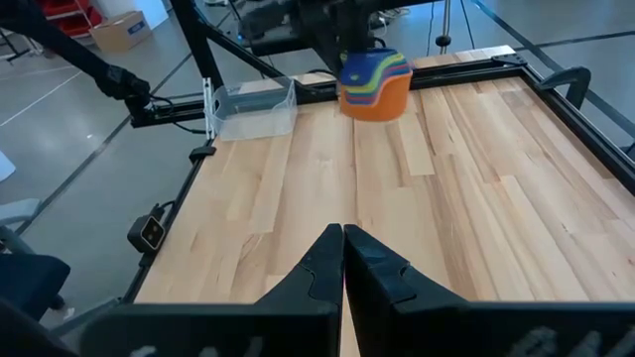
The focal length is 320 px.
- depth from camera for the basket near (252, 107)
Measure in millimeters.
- Close to 850 mm.
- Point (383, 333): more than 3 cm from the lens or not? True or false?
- true
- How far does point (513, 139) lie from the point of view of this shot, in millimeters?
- Roughly 588 mm.
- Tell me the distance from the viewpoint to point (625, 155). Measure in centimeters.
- Close to 49.4 cm.
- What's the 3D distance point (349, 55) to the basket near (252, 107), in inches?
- It's about 21.8 in.
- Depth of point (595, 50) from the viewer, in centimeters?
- Around 265.9 cm.
